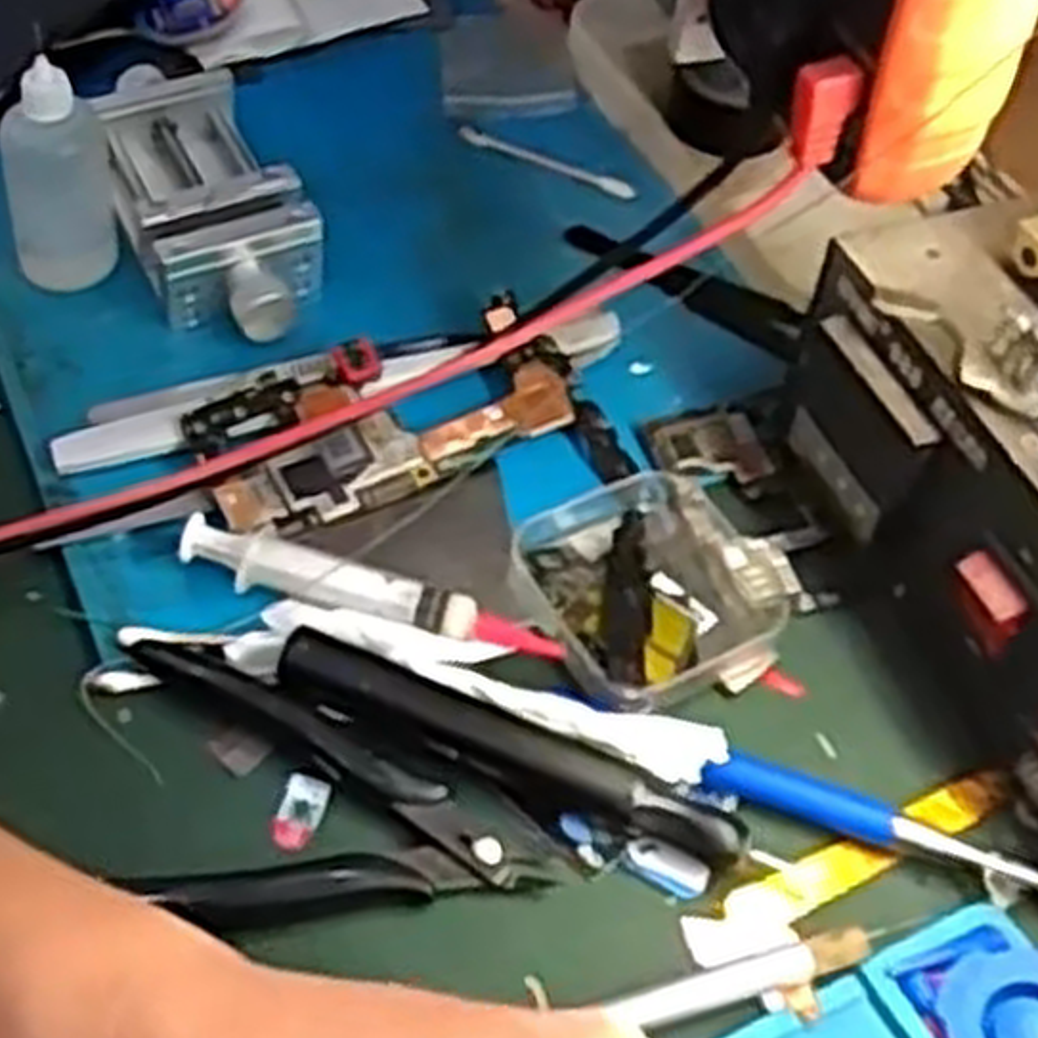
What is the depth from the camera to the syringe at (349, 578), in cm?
42.2
